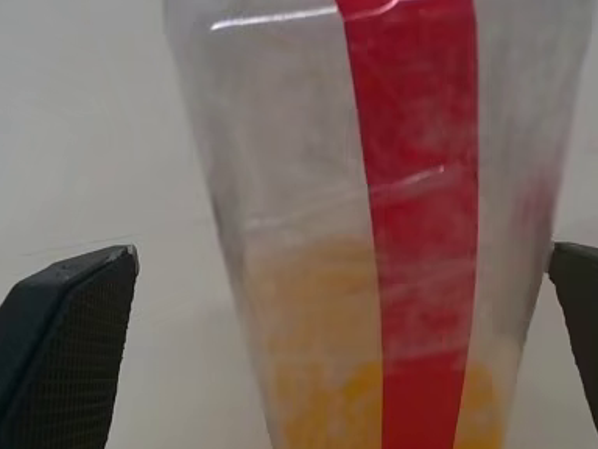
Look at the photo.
**Question:** Looking at this photo, is the spot at pixel 55,328 farther from the camera than the spot at pixel 424,287?
(1) No
(2) Yes
**Answer:** (1) No

**Question:** How far are the spot at pixel 55,328 and the spot at pixel 323,420 from each other?
(1) 0.017 m
(2) 0.043 m
(3) 0.027 m
(4) 0.067 m
**Answer:** (2) 0.043 m

**Question:** Checking: how far is the spot at pixel 299,429 from my camera right now?
(1) 0.031 m
(2) 0.096 m
(3) 0.054 m
(4) 0.170 m
**Answer:** (2) 0.096 m

**Question:** Give the depth of the spot at pixel 281,403 relative to the camera.
(1) 0.096 m
(2) 0.188 m
**Answer:** (1) 0.096 m

**Question:** What's the z-distance of the spot at pixel 556,258 from the camera?
(1) 0.042 m
(2) 0.092 m
**Answer:** (2) 0.092 m

**Question:** I need to know if the spot at pixel 323,420 is closer than 0.14 m to the camera.
(1) No
(2) Yes
**Answer:** (2) Yes

**Question:** From where this photo was taken, how far away is the spot at pixel 418,219?
(1) 0.183 m
(2) 0.085 m
**Answer:** (2) 0.085 m

